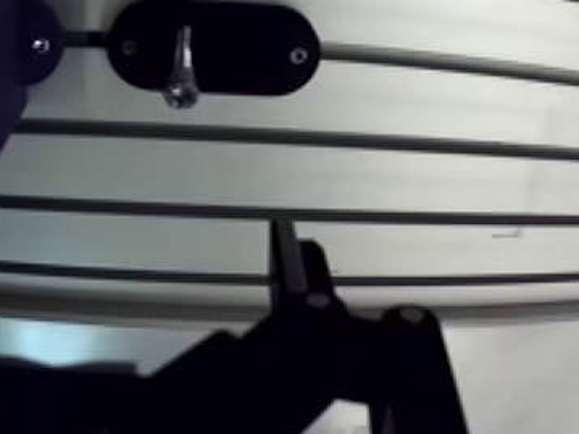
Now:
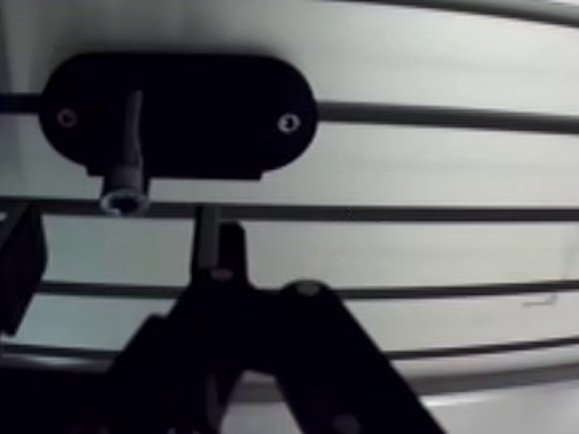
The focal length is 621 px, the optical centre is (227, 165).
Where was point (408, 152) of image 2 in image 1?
[390, 88]
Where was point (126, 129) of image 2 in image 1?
[182, 47]
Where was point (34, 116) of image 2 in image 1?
[101, 50]
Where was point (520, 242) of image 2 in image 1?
[485, 174]
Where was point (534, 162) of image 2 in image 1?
[492, 101]
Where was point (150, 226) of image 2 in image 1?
[185, 148]
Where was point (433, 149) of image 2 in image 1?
[409, 86]
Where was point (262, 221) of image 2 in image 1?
[275, 145]
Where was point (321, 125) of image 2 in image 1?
[322, 61]
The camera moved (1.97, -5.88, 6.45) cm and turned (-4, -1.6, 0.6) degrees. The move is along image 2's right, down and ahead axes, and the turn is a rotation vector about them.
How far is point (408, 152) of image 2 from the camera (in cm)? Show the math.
In image 1: (390, 88)
Lens distortion: too large to triangulate
Estimated depth: about 25.0 cm
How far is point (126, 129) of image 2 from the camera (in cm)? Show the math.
In image 1: (182, 47)
Lens distortion: small
Without the rotation = (182, 47) rotated by (4, 1.6, -0.6) degrees = (197, 2)
Parallax in y = 2 - 129 = -127 px
Pixels from centre = 2 - 165 = -163 px
Depth = (focal length * move down - pixels from centre * move ahead) / parallax = (621 * (-5.88) - (-163) * 6.45) / (-127) = (-3651.48 - (-1051.35)) / (-127) = -2600.13 / (-127) = 20.5 cm
